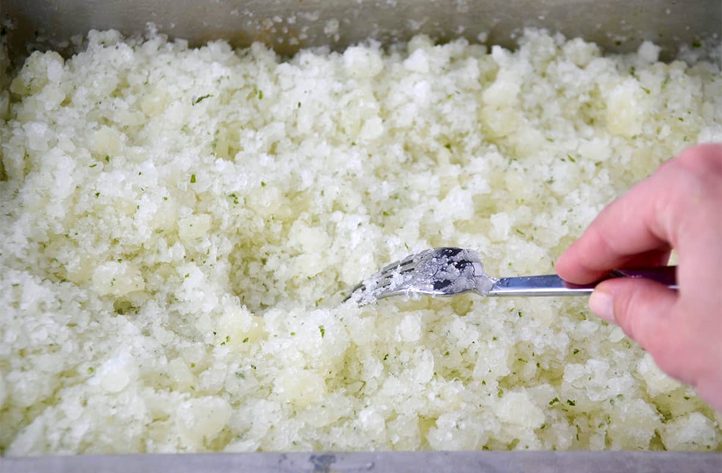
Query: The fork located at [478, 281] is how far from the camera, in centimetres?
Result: About 45.7 centimetres.
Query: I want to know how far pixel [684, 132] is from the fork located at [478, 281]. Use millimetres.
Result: About 184 millimetres.
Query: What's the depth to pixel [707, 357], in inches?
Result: About 13.3 inches.
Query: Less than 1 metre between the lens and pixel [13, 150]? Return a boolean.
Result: True
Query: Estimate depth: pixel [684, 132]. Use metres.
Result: About 0.556 metres.
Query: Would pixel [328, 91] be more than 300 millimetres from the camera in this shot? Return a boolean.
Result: True
